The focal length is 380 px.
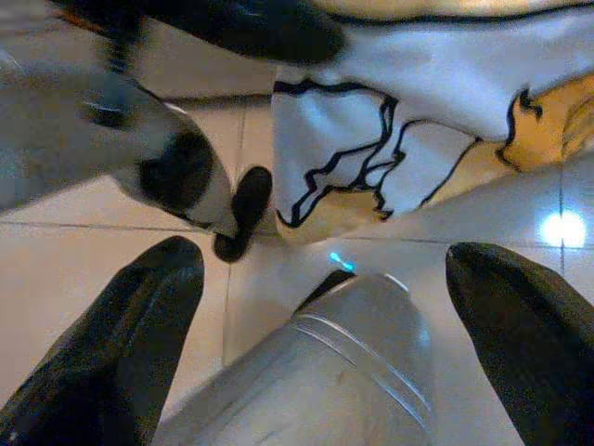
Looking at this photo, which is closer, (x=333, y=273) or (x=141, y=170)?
(x=141, y=170)

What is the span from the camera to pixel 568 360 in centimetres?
6.2

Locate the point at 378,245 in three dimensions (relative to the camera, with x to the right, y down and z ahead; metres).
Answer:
(0.133, 0.041, 0.621)

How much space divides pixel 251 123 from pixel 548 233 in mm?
518

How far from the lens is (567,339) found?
0.205 feet

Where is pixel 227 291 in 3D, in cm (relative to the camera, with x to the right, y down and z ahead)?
(-12.4, 12.5, 67.1)

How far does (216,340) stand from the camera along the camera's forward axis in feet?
2.175

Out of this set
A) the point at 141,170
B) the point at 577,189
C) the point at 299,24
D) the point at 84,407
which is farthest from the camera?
the point at 577,189

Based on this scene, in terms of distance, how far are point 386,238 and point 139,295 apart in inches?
22.64

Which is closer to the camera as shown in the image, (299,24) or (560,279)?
(560,279)

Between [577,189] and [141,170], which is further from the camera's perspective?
[577,189]

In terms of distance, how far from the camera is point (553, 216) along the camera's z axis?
58.3cm

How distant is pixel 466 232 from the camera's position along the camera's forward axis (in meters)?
0.602

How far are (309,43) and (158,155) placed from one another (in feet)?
0.675

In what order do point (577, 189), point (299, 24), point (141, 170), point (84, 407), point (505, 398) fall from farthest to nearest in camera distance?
point (577, 189) → point (141, 170) → point (299, 24) → point (505, 398) → point (84, 407)

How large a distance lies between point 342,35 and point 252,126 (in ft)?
1.827

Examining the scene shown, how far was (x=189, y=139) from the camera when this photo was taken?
328 millimetres

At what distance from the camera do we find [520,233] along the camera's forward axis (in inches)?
23.42

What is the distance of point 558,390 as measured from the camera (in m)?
0.065

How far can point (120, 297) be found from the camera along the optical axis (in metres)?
0.071

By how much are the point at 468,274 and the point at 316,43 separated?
93 mm

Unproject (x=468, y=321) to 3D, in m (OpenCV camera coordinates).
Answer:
(0.044, 0.026, 0.097)
